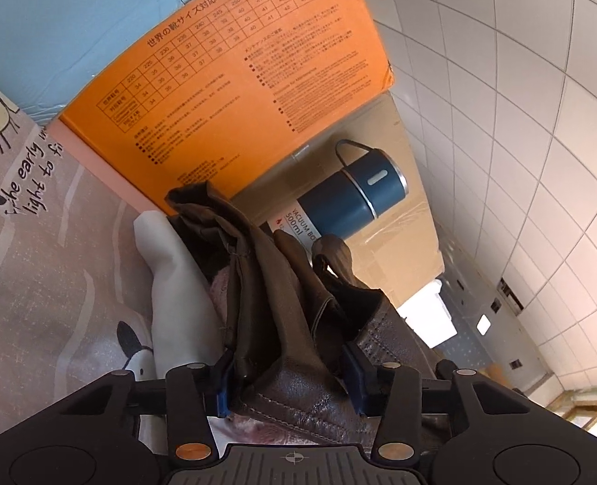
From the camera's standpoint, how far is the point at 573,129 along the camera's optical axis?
5.639 feet

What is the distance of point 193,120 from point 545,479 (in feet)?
1.093

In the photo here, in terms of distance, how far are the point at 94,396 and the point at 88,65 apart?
21.1 centimetres

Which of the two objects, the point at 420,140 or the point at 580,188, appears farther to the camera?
the point at 420,140

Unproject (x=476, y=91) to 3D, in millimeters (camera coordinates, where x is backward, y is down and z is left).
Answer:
(-2572, -1363, -1573)

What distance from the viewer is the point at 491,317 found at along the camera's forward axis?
5.080 metres

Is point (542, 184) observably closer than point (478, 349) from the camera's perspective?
Yes

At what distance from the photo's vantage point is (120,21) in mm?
167

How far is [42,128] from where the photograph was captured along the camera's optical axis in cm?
19.5

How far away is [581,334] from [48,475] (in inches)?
170.80

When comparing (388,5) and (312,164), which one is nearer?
(312,164)

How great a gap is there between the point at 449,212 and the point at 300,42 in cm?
524.3

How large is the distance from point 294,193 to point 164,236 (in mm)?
219

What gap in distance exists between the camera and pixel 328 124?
0.358m

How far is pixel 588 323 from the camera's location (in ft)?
8.479

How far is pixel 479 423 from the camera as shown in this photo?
61 mm

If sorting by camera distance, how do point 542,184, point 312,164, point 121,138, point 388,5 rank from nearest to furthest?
point 121,138 → point 312,164 → point 542,184 → point 388,5

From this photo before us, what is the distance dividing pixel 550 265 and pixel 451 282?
9.609 feet

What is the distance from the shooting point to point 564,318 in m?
3.072

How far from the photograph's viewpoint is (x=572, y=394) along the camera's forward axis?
335.3 cm

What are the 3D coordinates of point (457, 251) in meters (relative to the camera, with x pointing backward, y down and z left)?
(-5.386, 0.128, -2.678)

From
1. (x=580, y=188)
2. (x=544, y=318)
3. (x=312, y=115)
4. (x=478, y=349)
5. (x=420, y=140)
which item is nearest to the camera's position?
(x=312, y=115)

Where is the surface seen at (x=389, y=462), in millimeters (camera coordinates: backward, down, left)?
(-54, 41, -18)
